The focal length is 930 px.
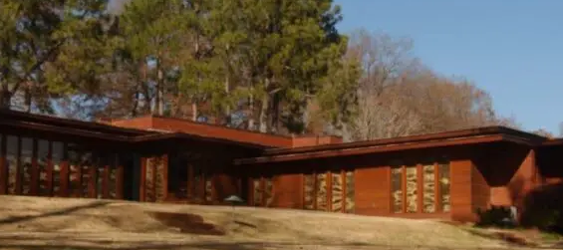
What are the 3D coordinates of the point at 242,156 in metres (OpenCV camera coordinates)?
(-1.51, 1.24, 36.14)

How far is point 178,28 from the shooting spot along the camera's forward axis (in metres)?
41.5

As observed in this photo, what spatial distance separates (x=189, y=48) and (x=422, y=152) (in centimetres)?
1724

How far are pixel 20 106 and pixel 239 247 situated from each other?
88.6ft

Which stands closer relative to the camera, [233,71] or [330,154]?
[330,154]

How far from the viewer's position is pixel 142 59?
142ft

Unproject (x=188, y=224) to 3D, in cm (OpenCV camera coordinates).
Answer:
(-227, 244, 2276)

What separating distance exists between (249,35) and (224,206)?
38.6 feet

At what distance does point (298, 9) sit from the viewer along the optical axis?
40032 millimetres

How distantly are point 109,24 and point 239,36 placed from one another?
19.4 feet

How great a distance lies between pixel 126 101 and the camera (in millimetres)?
48573

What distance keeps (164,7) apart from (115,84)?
6986 mm

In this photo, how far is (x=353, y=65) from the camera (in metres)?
40.7

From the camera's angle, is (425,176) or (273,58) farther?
(273,58)

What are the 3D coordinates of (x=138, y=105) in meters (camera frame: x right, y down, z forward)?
(-7.52, -1.05, 48.65)

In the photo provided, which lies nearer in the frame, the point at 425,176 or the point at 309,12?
the point at 425,176

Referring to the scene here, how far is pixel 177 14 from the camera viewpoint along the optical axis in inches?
1668

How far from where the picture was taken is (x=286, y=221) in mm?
25455

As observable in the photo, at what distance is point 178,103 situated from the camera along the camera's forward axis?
47.4m

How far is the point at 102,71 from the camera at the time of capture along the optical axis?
38.3m

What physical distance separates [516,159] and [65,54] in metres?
18.2
